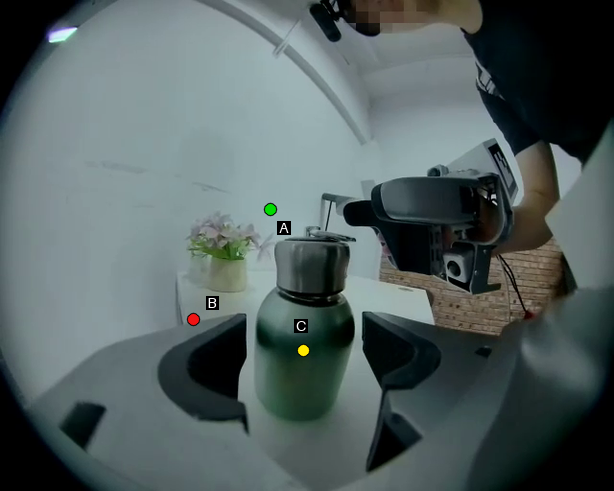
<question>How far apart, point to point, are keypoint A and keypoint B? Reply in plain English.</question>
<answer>Taking depth into account, keypoint A and keypoint B are 20.6 in apart.</answer>
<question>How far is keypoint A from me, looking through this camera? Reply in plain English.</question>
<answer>Looking through the camera, keypoint A is about 24.2 in away.</answer>
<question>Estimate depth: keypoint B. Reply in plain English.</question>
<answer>Keypoint B has a depth from the camera of 6.6 in.</answer>
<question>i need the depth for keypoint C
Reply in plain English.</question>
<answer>The estimated depth of keypoint C from the camera is 2.6 in.</answer>
